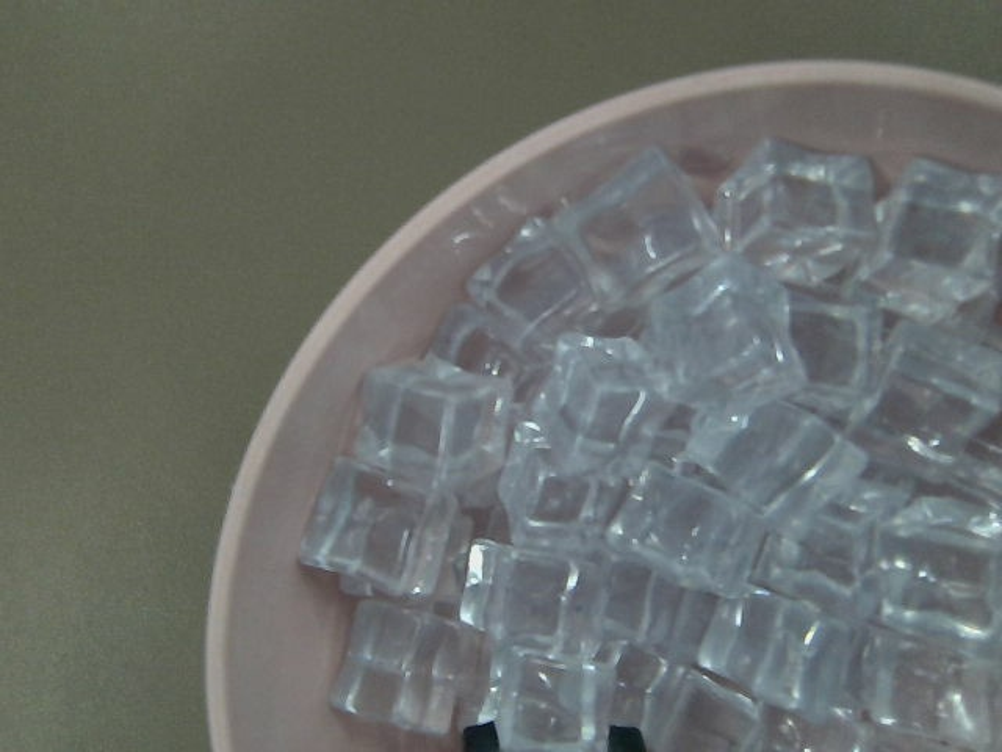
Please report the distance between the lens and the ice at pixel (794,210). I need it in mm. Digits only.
143
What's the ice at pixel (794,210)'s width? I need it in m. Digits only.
0.032
